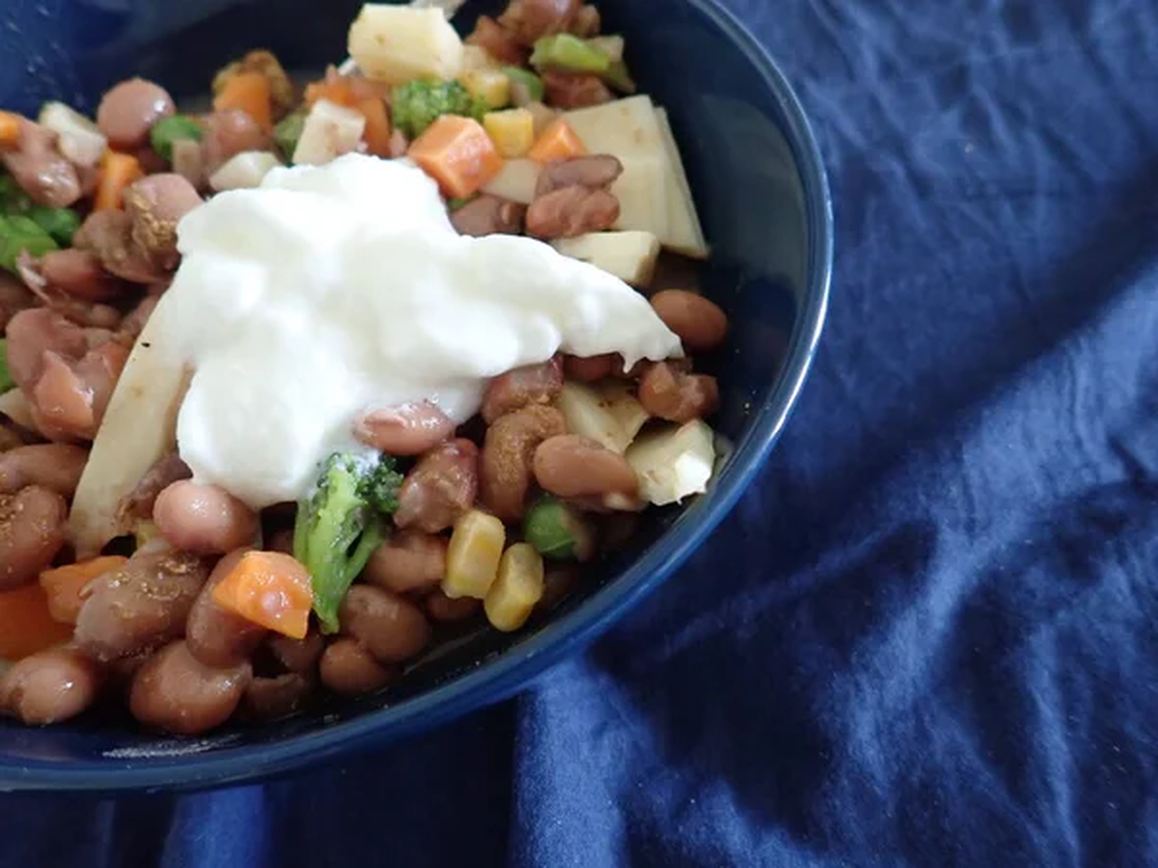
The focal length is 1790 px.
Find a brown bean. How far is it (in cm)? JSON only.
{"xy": [139, 602], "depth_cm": 19.0}
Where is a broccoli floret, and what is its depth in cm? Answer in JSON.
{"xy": [342, 527], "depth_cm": 19.5}
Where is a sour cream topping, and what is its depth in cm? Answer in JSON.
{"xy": [363, 317], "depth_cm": 20.3}
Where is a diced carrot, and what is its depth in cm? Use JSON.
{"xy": [269, 593], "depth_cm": 18.9}
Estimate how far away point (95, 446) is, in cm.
20.8
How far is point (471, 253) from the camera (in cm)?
20.4
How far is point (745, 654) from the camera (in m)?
0.22
